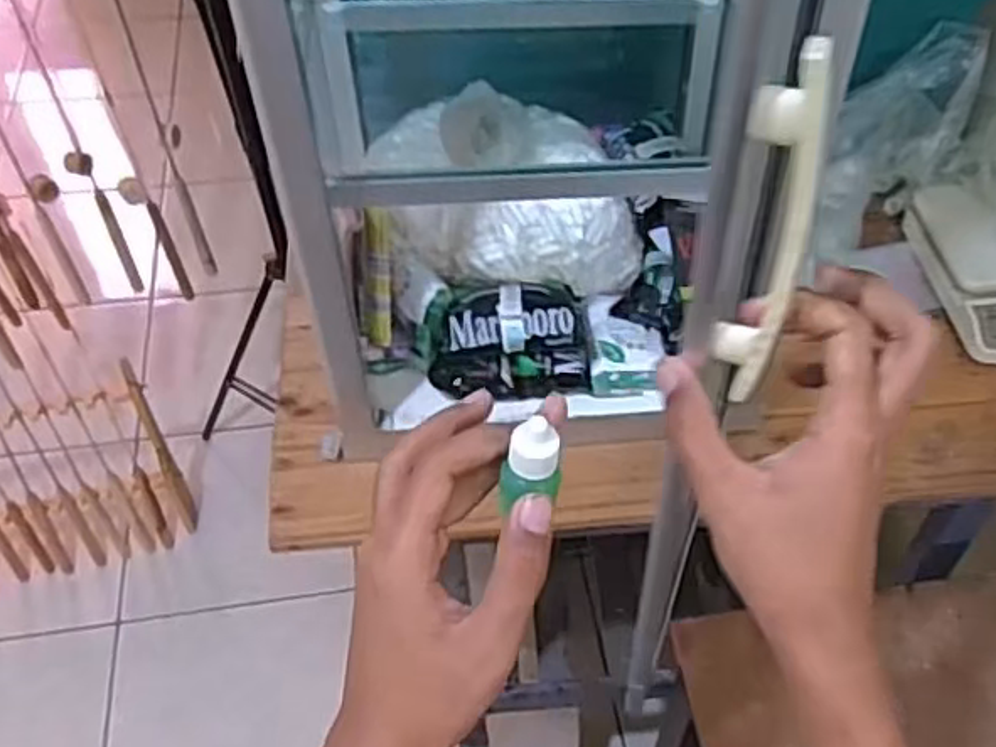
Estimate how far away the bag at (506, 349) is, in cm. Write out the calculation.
Opposite edges: (421, 343), (590, 343)
True size ≈ 14.2 cm
Apparent size = 590 - 421 = 169 px
Focal length ≈ 940 px
Distance from the camera = focal length × true size / apparent size = 940 × 14.2 / 169 = 79.0 cm
